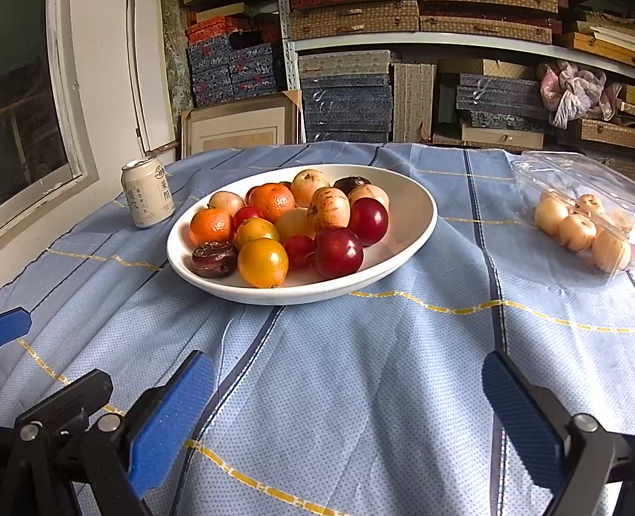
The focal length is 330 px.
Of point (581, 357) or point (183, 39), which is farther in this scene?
point (183, 39)

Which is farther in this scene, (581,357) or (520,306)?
(520,306)

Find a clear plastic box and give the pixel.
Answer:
(604,194)

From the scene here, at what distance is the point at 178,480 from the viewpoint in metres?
0.136

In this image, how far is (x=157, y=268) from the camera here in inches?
12.91

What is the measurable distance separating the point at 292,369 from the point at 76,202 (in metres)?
1.407

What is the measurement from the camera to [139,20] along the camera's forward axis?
1.099 m

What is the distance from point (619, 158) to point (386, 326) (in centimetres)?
139.1

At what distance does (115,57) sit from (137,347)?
1547 millimetres

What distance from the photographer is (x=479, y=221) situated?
0.328 meters

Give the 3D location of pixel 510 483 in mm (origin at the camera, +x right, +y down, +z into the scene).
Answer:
(91, 111, 111)

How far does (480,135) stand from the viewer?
1140 millimetres

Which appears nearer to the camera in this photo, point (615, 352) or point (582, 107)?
point (615, 352)

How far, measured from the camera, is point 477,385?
0.542ft

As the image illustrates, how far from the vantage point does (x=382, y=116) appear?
1.292m

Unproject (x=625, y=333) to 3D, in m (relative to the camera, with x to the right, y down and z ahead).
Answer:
(0.232, 0.058, 0.162)

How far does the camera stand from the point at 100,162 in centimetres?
119.9

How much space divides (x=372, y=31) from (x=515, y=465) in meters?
1.386
